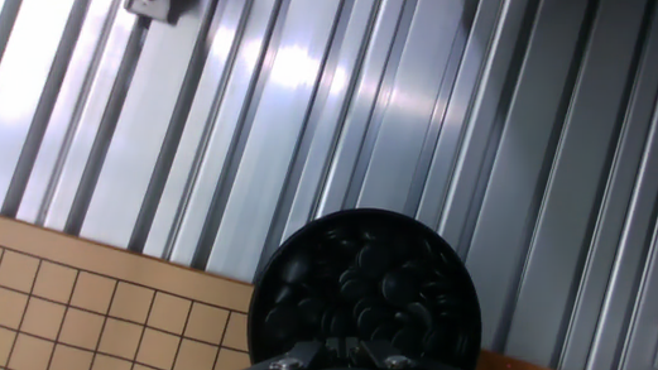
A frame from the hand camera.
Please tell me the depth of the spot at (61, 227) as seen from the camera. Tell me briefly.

In camera coordinates, the spot at (61, 227) has a depth of 36.2 centimeters.

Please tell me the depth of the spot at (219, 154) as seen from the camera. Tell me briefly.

In camera coordinates, the spot at (219, 154) has a depth of 36.8 centimeters.

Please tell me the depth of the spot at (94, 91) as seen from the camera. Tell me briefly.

In camera coordinates, the spot at (94, 91) has a depth of 36.8 centimeters.

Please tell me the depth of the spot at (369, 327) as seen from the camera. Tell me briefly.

In camera coordinates, the spot at (369, 327) has a depth of 32.2 centimeters.

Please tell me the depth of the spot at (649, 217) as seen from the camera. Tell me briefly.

In camera coordinates, the spot at (649, 217) has a depth of 37.6 centimeters.

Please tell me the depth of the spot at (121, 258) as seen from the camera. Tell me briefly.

In camera coordinates, the spot at (121, 258) has a depth of 35.7 centimeters.

